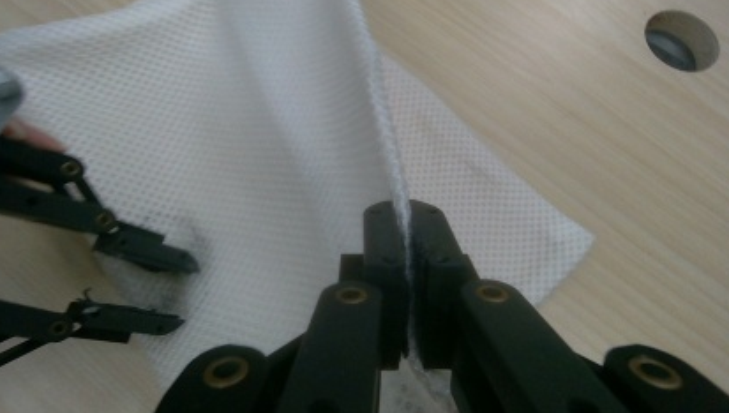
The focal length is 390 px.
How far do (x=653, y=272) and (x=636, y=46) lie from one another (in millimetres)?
140

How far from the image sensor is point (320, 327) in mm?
61

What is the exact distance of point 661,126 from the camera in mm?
226

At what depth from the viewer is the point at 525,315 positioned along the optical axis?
63 millimetres

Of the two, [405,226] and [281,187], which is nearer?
[405,226]

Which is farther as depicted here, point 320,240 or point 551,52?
point 551,52

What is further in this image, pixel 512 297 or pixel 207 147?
pixel 207 147

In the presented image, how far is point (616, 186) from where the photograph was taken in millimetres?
217

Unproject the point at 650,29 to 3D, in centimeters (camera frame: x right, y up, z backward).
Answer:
(18.6, 11.5, -24.7)

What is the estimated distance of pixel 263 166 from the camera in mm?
203

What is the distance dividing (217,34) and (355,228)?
0.478ft

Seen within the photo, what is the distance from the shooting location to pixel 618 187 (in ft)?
0.71

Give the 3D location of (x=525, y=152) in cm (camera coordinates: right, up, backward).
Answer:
(9.2, 3.1, -21.9)

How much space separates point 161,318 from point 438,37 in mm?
218

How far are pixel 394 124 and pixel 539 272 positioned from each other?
0.11m

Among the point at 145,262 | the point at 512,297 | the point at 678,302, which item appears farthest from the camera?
the point at 678,302

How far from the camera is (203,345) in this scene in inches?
7.18

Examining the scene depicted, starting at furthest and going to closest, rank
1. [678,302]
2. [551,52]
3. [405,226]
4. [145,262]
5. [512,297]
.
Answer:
[551,52], [678,302], [145,262], [405,226], [512,297]

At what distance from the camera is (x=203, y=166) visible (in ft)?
0.68

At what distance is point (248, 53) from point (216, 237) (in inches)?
4.11

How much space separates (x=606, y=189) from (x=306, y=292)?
17.6cm

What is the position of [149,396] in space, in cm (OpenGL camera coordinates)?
(-10.0, -8.9, -17.8)

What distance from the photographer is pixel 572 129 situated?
0.22 metres
